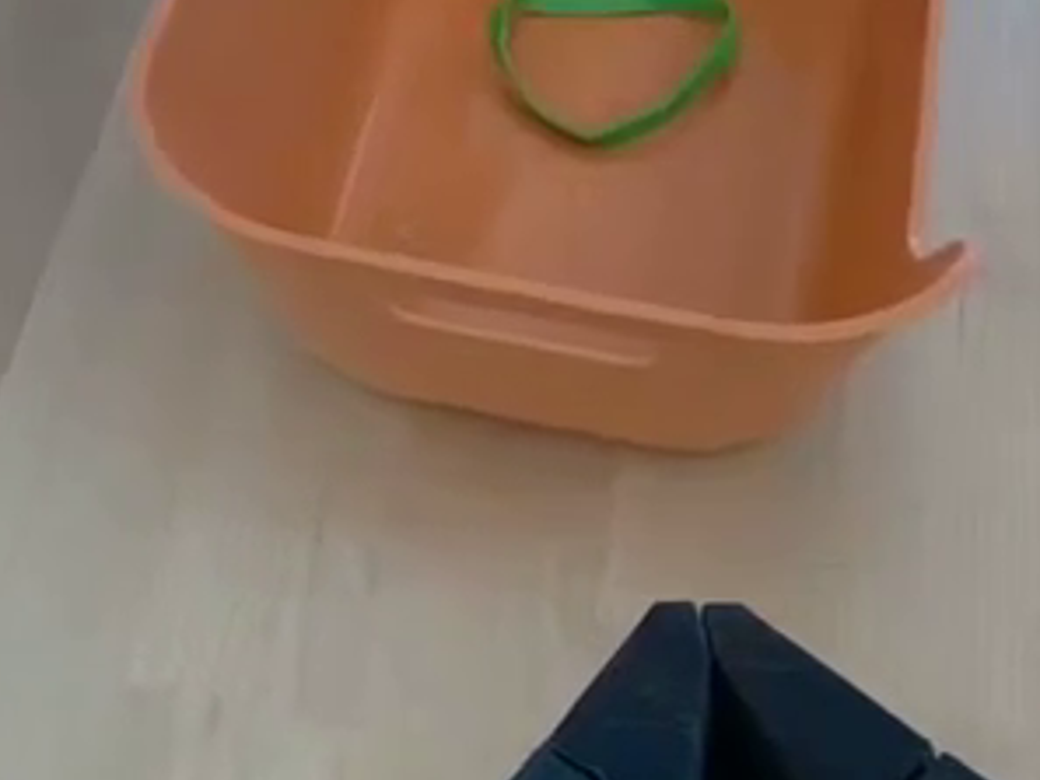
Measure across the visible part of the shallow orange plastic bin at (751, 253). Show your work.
Real size ≈ 14.8 cm
Edge pixels: (145, 132), (926, 132)
Size in the image = 926 - 145 = 781 px
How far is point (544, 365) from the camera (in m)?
0.208
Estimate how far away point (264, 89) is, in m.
0.232
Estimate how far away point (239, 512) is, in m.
0.242
